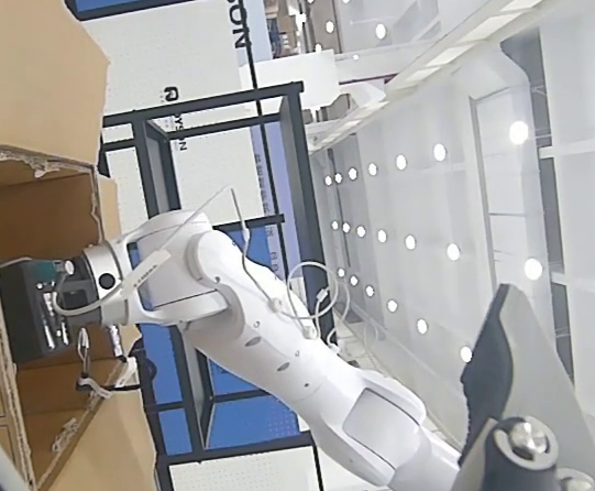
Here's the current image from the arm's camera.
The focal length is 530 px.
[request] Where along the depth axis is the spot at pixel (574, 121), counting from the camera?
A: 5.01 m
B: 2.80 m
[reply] A
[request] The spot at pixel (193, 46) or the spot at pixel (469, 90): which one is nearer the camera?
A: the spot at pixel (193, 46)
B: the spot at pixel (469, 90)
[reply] A
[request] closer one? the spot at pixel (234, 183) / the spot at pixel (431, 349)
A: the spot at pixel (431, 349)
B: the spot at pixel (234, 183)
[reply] B
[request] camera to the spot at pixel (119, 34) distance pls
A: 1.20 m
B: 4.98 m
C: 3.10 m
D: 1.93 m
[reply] C
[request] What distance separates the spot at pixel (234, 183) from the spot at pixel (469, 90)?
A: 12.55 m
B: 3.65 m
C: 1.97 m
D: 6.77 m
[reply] B
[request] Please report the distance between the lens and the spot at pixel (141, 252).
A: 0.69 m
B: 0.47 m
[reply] B
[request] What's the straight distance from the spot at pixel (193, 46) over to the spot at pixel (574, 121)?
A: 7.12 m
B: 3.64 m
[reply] B
